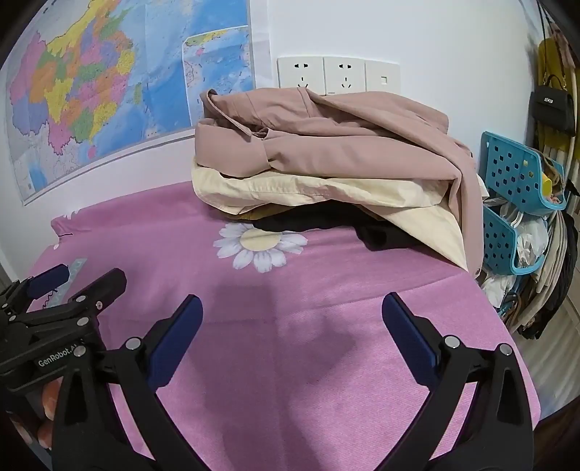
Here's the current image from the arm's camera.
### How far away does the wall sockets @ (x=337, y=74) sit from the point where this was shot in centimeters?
about 34.6 centimetres

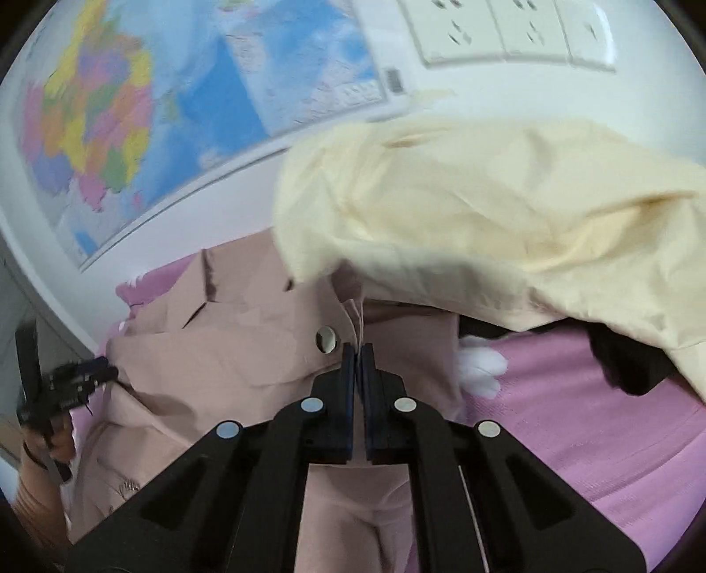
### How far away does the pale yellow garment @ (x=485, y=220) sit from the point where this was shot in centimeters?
about 12.4 centimetres

